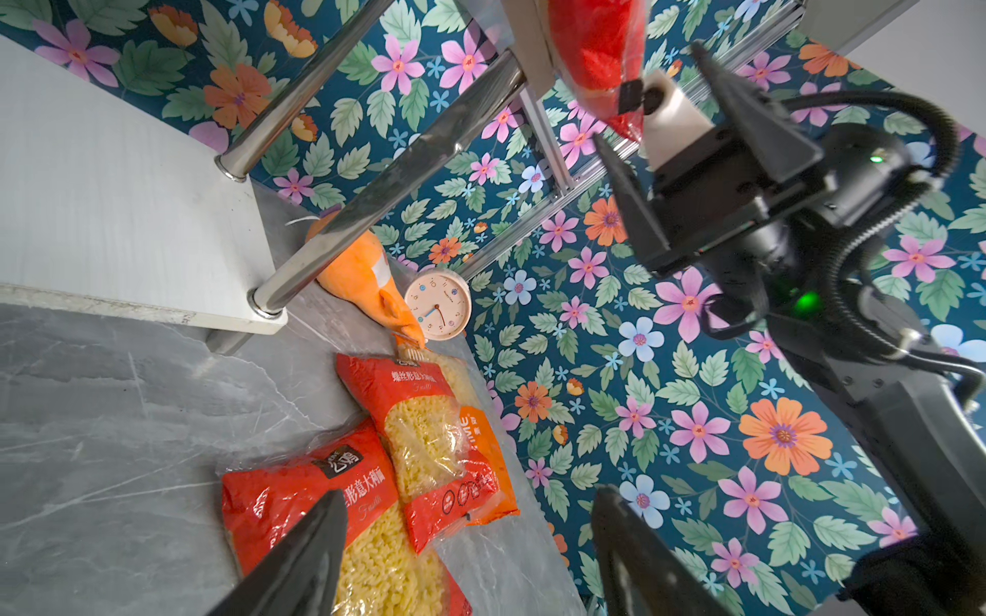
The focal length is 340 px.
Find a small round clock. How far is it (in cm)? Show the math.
Position in the image: (437, 304)
Endpoints: (424, 271), (458, 334)
Span in the image = √((458 − 424)² + (334 − 271)²) = 72 px
Real span ≈ 12.8 cm
Depth = focal length × real span / span in the image = 340 × 12.8 / 72 = 60.4 cm
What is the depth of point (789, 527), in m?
0.564
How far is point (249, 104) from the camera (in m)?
0.451
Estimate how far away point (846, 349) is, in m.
0.241
